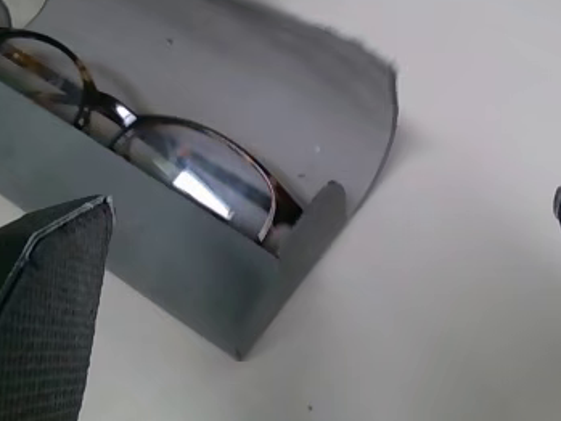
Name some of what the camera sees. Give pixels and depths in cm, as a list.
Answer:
- lid (232, 61): 23.4 cm

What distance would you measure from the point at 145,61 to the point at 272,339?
118mm

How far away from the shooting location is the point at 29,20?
0.806ft

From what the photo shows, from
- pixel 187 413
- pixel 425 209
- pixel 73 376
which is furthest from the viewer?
pixel 425 209

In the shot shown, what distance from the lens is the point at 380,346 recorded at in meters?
0.175

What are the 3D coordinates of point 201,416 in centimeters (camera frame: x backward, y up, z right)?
(-16.1, -5.2, -2.0)

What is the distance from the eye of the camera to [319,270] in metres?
0.188

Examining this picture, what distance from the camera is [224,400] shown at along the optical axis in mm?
164

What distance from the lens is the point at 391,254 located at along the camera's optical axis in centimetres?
19.2

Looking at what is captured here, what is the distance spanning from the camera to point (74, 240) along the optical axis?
0.277 ft

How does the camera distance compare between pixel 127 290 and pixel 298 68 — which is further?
pixel 298 68

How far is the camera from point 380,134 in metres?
0.219

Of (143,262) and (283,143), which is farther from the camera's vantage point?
(283,143)

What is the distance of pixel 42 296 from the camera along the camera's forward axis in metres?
0.073

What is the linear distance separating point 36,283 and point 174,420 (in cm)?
9.9

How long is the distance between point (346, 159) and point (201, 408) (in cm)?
9.4

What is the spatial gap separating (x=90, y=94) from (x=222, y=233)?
77 mm

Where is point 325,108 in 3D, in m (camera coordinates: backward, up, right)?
(-0.224, 0.036, 0.016)
